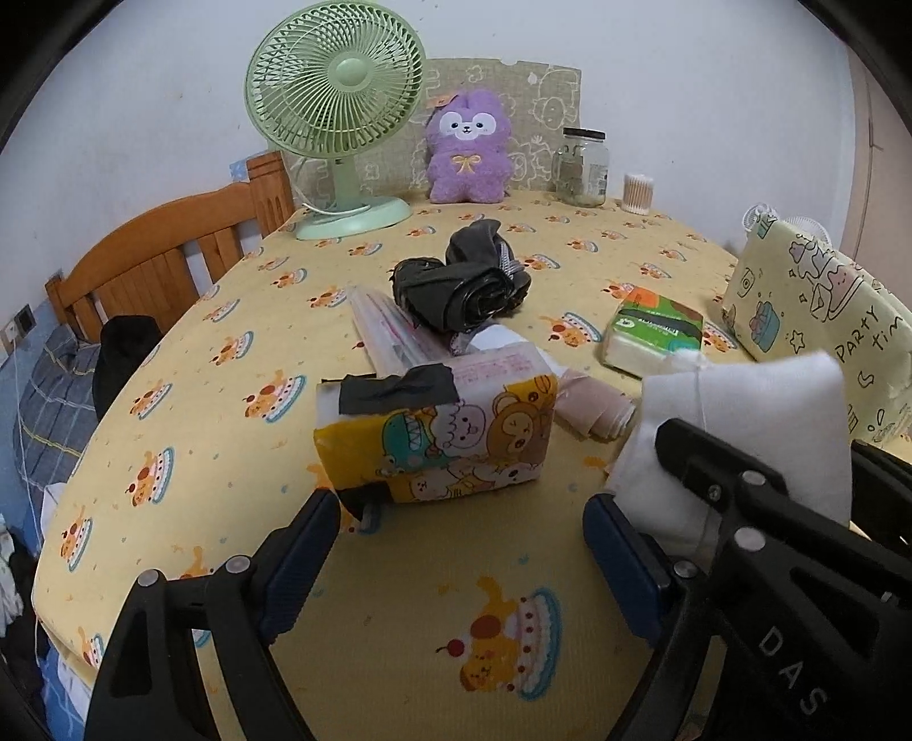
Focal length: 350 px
how long is the thing, the cartoon-print tissue pack at (463, 426)
Answer: Roughly 3 inches
What's the distance from my viewpoint to the white cloth at (761, 394)?
Answer: Roughly 3 inches
Which is farther from the spot the photo was taken from, the purple plush toy at (467, 134) or the cartoon-print tissue pack at (463, 426)?
Answer: The purple plush toy
